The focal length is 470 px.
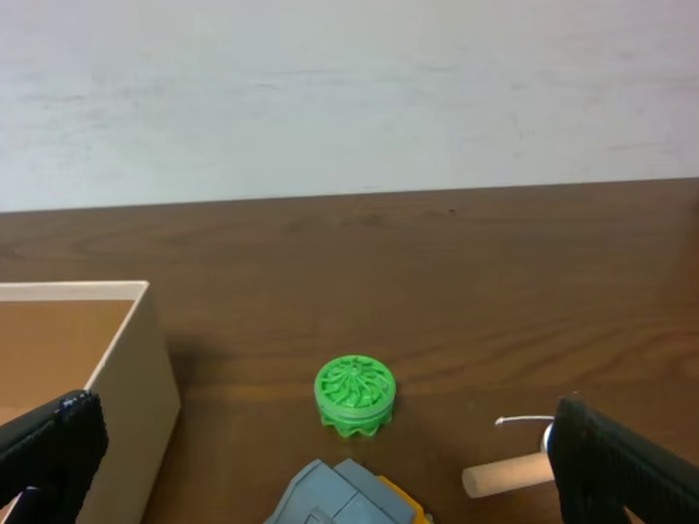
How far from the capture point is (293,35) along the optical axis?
0.515 meters

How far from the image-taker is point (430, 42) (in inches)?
21.08

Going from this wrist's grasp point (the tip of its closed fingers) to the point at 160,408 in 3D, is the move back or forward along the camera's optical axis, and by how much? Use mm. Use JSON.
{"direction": "forward", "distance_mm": 182}

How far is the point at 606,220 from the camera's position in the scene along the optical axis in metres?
0.556

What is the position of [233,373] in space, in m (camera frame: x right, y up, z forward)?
(-0.085, -0.081, 0.341)

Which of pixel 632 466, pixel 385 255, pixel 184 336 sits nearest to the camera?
pixel 632 466

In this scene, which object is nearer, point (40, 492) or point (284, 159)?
point (40, 492)

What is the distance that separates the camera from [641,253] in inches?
19.29

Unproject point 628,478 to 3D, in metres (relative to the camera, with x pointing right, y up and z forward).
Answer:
(0.042, -0.033, 0.074)

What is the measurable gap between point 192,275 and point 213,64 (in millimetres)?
245

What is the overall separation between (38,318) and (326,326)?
0.206 m

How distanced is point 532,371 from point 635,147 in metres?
0.435

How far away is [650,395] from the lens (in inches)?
12.91

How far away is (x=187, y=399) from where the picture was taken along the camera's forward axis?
0.320 meters

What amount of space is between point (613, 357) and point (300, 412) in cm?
23.3

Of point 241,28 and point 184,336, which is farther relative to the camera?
point 241,28

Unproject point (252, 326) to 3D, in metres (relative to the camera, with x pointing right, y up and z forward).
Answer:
(-0.080, -0.054, 0.388)

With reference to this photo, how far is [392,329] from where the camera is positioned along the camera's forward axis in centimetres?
38.5

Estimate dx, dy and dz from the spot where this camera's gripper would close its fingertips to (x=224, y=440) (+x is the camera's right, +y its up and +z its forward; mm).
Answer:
(-72, -77, 196)

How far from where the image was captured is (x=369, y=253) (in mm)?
489

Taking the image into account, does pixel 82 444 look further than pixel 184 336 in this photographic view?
No

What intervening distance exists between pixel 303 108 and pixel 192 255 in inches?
8.61

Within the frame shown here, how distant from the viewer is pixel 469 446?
0.955 ft

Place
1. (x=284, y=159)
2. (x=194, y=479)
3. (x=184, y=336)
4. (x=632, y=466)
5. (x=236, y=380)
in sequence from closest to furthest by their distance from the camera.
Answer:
(x=632, y=466) → (x=194, y=479) → (x=236, y=380) → (x=184, y=336) → (x=284, y=159)

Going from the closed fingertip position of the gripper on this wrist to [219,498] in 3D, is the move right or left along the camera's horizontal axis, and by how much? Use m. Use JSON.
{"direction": "left", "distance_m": 0.067}

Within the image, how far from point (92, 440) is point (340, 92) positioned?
1.699 feet

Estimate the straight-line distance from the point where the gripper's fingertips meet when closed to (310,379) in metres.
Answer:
0.249
